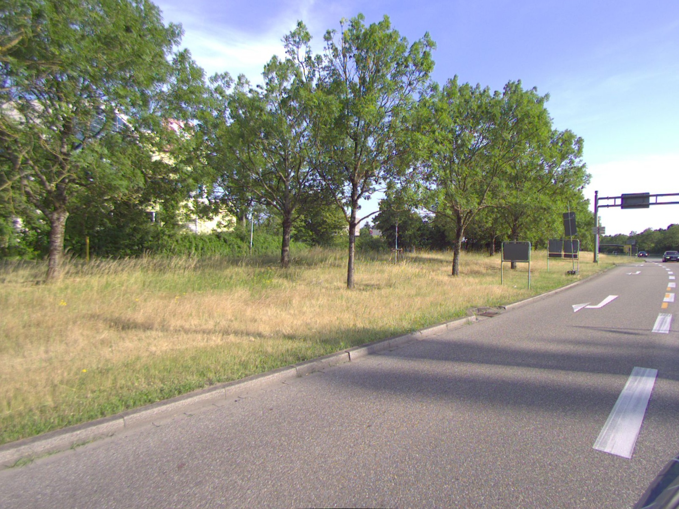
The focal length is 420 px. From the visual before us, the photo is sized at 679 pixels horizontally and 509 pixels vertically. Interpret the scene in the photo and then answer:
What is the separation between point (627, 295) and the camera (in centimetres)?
1304

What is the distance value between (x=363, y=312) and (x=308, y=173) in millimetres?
12117

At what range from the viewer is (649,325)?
794 centimetres

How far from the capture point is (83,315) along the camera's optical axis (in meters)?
8.41

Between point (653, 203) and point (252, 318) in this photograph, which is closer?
point (252, 318)

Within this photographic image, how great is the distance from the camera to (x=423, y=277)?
1749 cm

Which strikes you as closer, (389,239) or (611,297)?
(611,297)

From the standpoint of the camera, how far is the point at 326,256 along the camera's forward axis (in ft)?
86.1

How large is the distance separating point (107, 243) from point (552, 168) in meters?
28.4

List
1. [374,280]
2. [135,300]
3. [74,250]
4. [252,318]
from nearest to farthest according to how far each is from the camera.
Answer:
[252,318] → [135,300] → [374,280] → [74,250]

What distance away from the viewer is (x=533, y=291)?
1393cm

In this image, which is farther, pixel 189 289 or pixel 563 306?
pixel 189 289

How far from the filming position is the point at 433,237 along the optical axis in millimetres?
55498

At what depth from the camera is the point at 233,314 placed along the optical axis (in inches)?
365

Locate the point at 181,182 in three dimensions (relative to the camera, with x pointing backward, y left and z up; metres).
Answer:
(-12.68, 4.72, 2.07)

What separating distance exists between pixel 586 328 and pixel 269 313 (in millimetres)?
6289

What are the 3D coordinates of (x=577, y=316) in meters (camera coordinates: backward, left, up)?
(-9.28, -5.30, -1.32)

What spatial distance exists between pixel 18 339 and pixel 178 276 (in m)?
6.75

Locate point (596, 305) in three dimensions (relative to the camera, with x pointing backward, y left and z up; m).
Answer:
(-11.06, -6.80, -1.29)

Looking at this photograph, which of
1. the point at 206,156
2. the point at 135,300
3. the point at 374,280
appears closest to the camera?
the point at 135,300

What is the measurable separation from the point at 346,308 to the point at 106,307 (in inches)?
202

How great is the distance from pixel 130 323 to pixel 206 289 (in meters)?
4.27

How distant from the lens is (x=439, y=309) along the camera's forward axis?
9.30 metres
